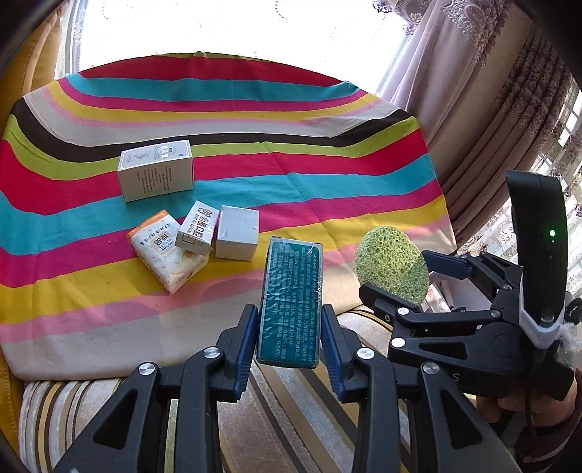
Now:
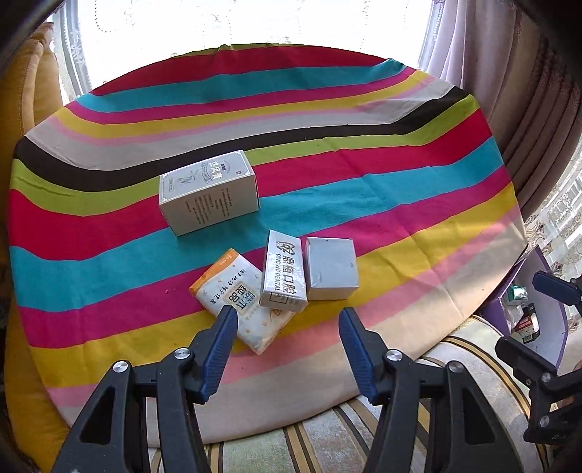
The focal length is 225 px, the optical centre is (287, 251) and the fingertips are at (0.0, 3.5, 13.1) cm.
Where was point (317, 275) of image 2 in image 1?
[223, 231]
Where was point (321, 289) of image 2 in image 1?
[225, 241]
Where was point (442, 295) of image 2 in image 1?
[346, 272]
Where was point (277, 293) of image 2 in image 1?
[188, 234]
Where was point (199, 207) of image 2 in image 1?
[146, 178]
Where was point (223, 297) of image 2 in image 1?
[150, 240]
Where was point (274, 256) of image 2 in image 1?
[193, 215]
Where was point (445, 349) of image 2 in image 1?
[347, 316]
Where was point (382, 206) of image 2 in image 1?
[299, 198]
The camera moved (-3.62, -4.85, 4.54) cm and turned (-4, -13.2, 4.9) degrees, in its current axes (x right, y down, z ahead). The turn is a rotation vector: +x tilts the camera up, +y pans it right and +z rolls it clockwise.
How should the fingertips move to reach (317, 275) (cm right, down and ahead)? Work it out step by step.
Same point in image 1: (223, 231)
Lens distortion: small
Without the rotation = (223, 231) rotated by (4, 13.2, -4.9) degrees = (274, 219)
Parallax in y = 219 − 275 = -56 px
Pixels from centre = 219 − 251 = -32 px
Depth = (focal length × move down − pixels from centre × move ahead) / parallax = (225 × (-4.85) − (-32) × 4.54) / (-56) = (-1091.25 − (-145.28)) / (-56) = -945.97 / (-56) = 16.9 cm
Right of the camera = (x − centre x) × depth / focal length = (317 − 287) × 16.9 / 225 = 2.3 cm
Down from the camera = (y − centre y) × depth / focal length = (275 − 251) × 16.9 / 225 = 1.8 cm
Offset = (right, down, depth) − fingertips = (2.3, 1.8, 16.9) − (0.0, 3.5, 13.1) = (2.3, -1.7, 3.8) cm
Would the fingertips close on that exact spot? no
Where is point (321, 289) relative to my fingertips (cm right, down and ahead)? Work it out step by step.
Same point in image 1: (225, 241)
Lens distortion: small
Without the rotation = (225, 241) rotated by (4, 13.2, -4.9) degrees = (277, 229)
Parallax in y = 229 − 289 = -60 px
Pixels from centre = 229 − 251 = -22 px
Depth = (focal length × move down − pixels from centre × move ahead) / parallax = (225 × (-4.85) − (-22) × 4.54) / (-60) = (-1091.25 − (-99.88)) / (-60) = -991.37 / (-60) = 16.5 cm
Right of the camera = (x − centre x) × depth / focal length = (321 − 287) × 16.5 / 225 = 2.5 cm
Down from the camera = (y − centre y) × depth / focal length = (289 − 251) × 16.5 / 225 = 2.8 cm
Offset = (right, down, depth) − fingertips = (2.5, 2.8, 16.5) − (0.0, 3.5, 13.1) = (2.5, -0.7, 3.4) cm
Would the fingertips close on that exact spot? no
